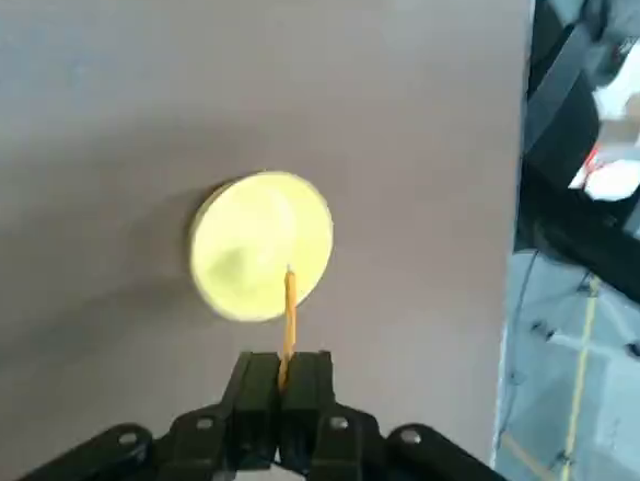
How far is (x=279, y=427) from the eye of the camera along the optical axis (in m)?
0.116

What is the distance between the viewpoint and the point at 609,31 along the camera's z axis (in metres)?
1.683

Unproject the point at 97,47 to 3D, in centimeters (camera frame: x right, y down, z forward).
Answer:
(-14.5, -12.6, 27.2)

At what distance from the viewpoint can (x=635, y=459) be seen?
221.3cm

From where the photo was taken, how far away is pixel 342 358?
1.557 feet

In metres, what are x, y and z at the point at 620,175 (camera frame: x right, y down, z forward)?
(1.459, -0.313, 2.060)

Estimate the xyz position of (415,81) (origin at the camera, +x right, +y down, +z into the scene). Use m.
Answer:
(0.095, -0.158, 0.423)

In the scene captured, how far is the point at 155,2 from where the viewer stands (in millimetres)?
283

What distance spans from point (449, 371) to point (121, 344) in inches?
17.51

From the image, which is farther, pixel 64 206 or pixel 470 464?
pixel 64 206

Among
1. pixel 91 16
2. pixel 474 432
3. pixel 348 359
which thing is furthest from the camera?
pixel 474 432

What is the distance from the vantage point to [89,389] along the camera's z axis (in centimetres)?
32.8

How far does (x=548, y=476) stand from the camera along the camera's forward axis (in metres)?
2.837

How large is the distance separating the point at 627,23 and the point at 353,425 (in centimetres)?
211.2

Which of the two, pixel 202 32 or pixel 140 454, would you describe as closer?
pixel 140 454

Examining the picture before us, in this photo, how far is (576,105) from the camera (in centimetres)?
109.9

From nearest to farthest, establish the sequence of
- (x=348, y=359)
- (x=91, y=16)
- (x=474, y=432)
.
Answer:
1. (x=91, y=16)
2. (x=348, y=359)
3. (x=474, y=432)

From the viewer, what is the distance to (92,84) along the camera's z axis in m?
0.276

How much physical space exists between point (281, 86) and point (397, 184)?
166mm

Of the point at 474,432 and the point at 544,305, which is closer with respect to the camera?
the point at 474,432

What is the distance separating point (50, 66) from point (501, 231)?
0.528 m

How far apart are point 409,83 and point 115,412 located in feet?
1.317

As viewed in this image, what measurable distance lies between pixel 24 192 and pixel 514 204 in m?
0.550
